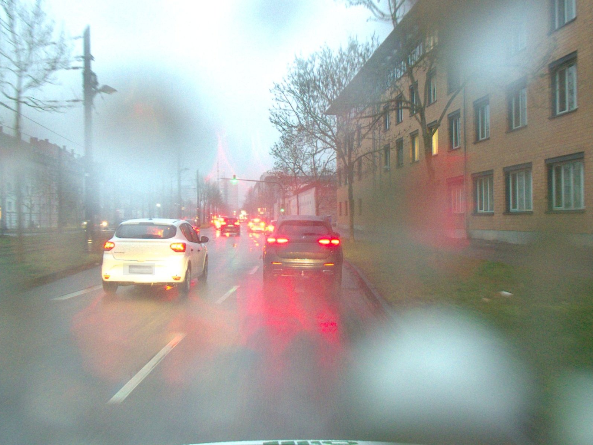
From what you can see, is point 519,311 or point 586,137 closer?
point 519,311

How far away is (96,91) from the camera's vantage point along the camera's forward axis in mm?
22787

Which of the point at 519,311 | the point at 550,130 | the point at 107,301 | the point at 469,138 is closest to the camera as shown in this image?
the point at 519,311

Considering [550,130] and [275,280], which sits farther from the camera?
[550,130]

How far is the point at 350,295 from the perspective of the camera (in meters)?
13.0

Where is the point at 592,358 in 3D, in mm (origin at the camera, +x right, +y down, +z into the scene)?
(2722, 1195, 5595)

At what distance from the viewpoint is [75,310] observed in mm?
10891

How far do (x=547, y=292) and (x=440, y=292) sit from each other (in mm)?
1856

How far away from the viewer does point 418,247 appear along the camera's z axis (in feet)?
77.0

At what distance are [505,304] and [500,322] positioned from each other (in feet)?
5.62

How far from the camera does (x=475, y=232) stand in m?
31.2

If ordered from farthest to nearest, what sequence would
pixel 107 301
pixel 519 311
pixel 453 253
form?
pixel 453 253 → pixel 107 301 → pixel 519 311

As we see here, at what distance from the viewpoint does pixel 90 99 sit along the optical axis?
74.7 feet

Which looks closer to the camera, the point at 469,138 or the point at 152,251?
the point at 152,251

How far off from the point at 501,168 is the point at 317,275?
58.7 feet

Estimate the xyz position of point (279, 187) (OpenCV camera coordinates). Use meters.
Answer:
(-0.37, -0.73, 13.10)

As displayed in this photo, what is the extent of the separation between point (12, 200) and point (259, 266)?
8.31 meters

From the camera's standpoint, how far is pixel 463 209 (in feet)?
112

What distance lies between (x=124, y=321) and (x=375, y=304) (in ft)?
17.2

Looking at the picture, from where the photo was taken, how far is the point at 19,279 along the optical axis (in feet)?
42.8

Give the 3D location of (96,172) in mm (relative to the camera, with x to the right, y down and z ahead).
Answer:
(-7819, -1855, 23199)

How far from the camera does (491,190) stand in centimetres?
3044

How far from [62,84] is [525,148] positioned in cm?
1875
